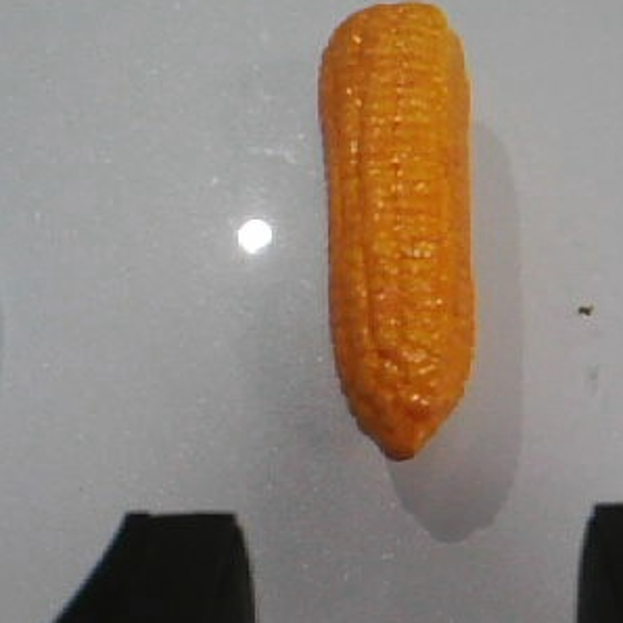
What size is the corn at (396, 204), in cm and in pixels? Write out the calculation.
Actual span ≈ 13.2 cm
Endpoints: (393, 5), (402, 459)
Apparent span = √((402 − 393)² + (459 − 5)²) = 454 px
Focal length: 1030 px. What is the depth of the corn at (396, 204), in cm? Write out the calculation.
Distance from the camera = focal length × actual span ÷ apparent span = 1030 × 13.2 ÷ 454 = 29.9 cm
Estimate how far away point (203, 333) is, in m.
0.312
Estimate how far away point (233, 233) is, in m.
0.326
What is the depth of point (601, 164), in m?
0.320
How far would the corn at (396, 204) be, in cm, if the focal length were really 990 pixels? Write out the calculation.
Distance from the camera = focal length × actual span ÷ apparent span = 990 × 13.2 ÷ 454 = 28.8 cm
